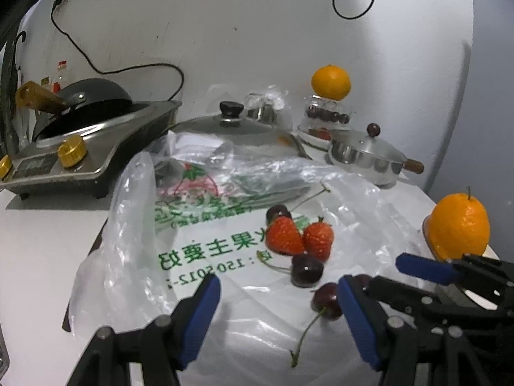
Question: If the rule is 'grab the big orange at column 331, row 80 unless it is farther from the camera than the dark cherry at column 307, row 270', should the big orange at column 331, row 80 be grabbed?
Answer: No.

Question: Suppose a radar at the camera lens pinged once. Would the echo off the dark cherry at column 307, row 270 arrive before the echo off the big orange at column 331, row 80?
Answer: Yes.

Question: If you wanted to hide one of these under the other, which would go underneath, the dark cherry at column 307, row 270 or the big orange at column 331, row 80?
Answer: The dark cherry.

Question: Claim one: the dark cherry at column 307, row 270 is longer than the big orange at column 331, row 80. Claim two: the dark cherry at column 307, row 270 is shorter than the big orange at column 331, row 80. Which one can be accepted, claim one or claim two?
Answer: Claim two.

